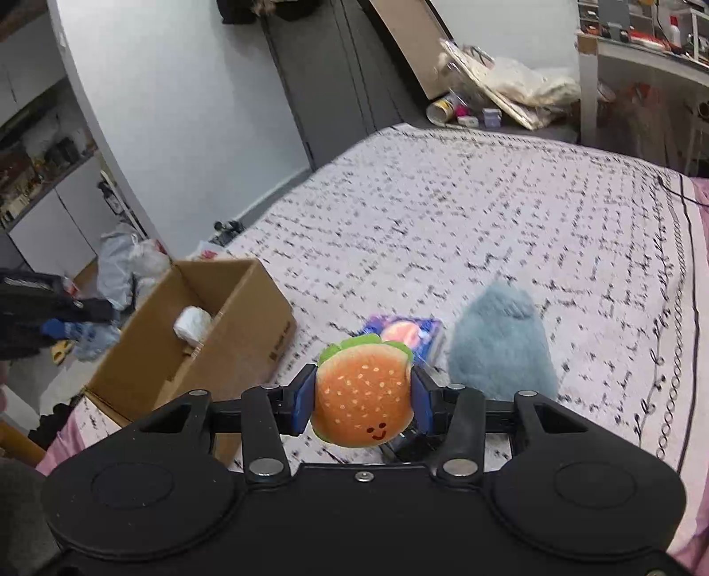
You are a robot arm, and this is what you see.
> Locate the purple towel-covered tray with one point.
I don't see the purple towel-covered tray anywhere in the frame.
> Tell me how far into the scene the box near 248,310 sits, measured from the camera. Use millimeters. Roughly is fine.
Around 291 millimetres
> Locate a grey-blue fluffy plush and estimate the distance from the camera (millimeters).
501,346, 187 millimetres
